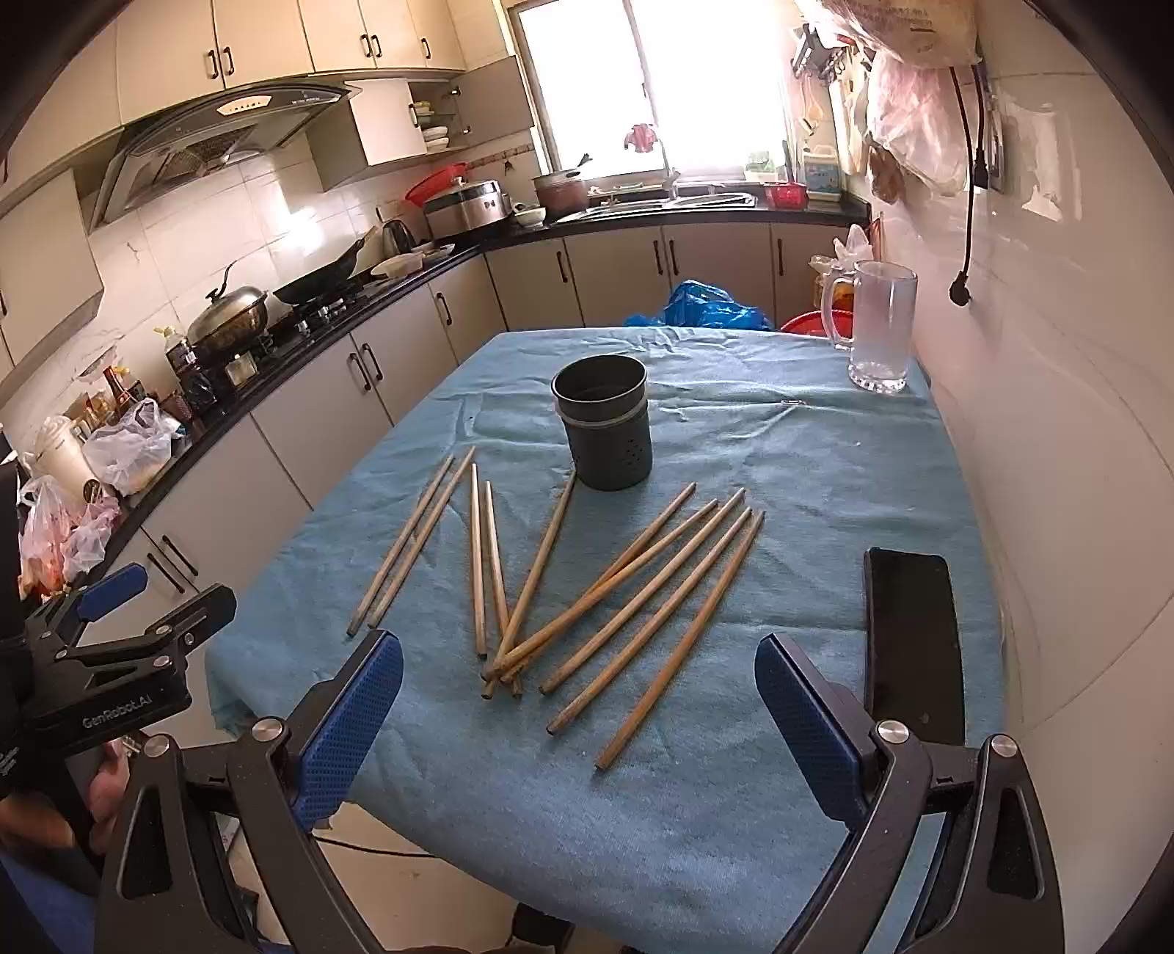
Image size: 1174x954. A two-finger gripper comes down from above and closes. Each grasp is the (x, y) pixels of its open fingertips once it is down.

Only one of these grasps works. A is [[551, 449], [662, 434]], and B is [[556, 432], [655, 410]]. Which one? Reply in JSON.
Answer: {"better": "B", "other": "slips"}

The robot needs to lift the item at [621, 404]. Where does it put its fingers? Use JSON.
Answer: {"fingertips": [[552, 426], [655, 409]]}

